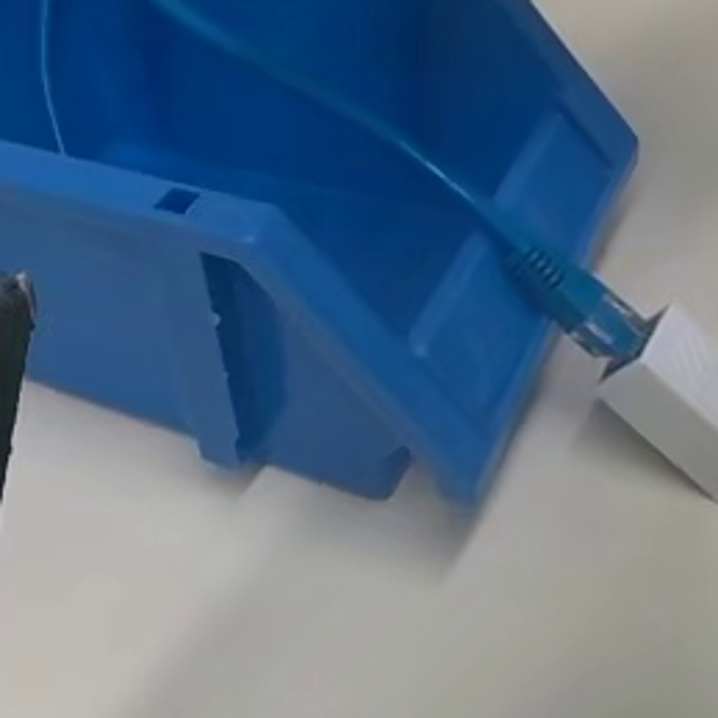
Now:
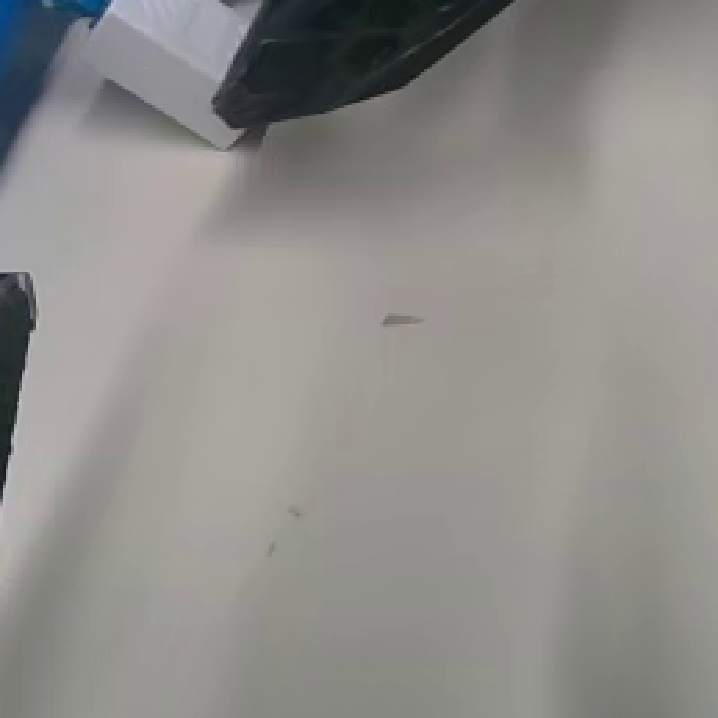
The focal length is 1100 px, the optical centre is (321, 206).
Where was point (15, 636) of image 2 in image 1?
out of view
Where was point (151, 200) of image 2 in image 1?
[642, 538]
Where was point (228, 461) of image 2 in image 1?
out of view
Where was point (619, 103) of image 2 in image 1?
out of view
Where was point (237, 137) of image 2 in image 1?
out of view
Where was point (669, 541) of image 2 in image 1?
out of view
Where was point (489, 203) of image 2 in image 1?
out of view
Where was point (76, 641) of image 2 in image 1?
out of view
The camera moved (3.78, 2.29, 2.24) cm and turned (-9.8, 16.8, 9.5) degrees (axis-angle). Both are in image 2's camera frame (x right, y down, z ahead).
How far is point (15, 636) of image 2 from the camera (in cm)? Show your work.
Same point in image 1: out of view, so can't triangulate
Depth by eye ≈ 16.0 cm
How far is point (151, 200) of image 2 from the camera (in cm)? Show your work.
Same point in image 1: (642, 538)
Lens distortion: small
With the camera's turn undone = (642, 538) rotated by (9.8, -16.8, -9.5) degrees = (338, 304)
Disparity in x = 338 − 151 = 187 px
Pixels from centre = 338 − 321 = 17 px
Depth = (focal length × move right − pixels from centre × move ahead) / disparity = (1100 × 3.78 − 17 × 2.24) / 187 = (4158 − 38.08) / 187 = 4119.92 / 187 = 22.0 cm
